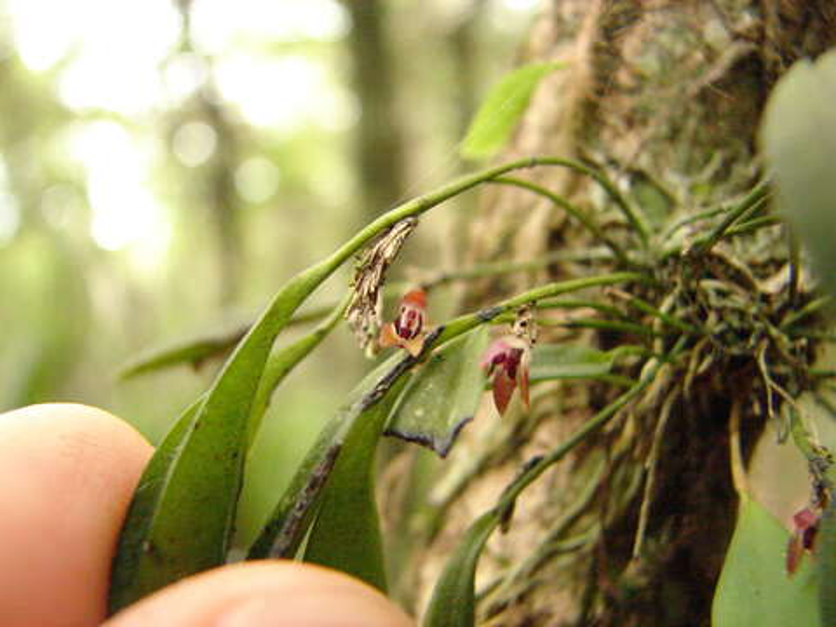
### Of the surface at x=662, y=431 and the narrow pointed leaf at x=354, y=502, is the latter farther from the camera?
nope

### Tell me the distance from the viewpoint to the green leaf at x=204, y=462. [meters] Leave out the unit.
0.098

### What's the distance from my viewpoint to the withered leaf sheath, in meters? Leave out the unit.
0.099

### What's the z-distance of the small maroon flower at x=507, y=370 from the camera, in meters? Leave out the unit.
0.103

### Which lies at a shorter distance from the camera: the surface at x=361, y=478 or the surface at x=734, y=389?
surface at x=361, y=478

